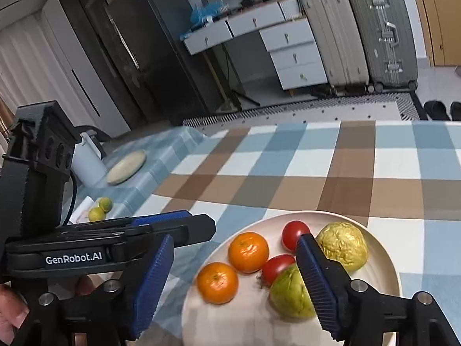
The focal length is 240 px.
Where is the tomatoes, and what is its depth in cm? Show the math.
Position in the image: (292, 234)
Edge pixels: (283, 246), (303, 222)
Span in the image = sqrt((303 - 283)^2 + (246 - 222)^2) = 31 px
True span ≈ 3.2 cm
Depth = focal length * true span / span in the image = 240 * 3.2 / 31 = 24.8 cm
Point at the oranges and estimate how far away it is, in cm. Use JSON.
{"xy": [248, 252], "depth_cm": 22.7}
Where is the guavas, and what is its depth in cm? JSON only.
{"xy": [342, 245], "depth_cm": 17.7}
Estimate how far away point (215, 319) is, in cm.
21.2
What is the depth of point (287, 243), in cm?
23.3
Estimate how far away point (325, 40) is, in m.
1.275
